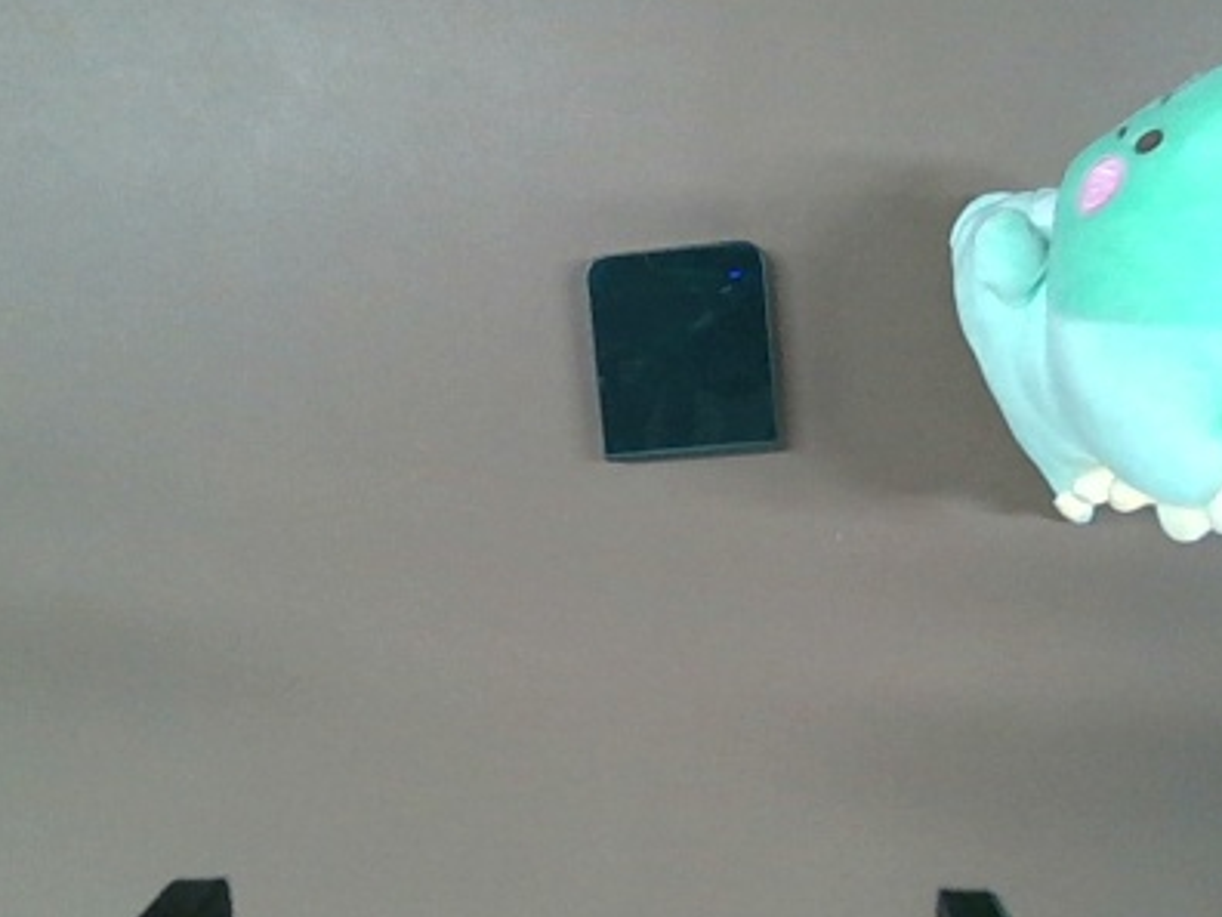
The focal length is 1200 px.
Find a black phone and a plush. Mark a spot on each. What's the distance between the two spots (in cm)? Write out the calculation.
Black phone: at (683, 325), depth ~ 48.3 cm
Plush: at (1192, 322), depth ~ 31.7 cm
Offset across the image ~ 13.6 cm
Depth offset = 48.3 - 31.7 = 16.6 cm
Straight-line distance = sqrt(offset across the image**2 + depth offset**2) = sqrt(13.6**2 + 16.6**2) = 21.5 cm
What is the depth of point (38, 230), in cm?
50.3
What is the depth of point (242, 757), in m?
0.54
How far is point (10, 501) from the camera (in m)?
0.53
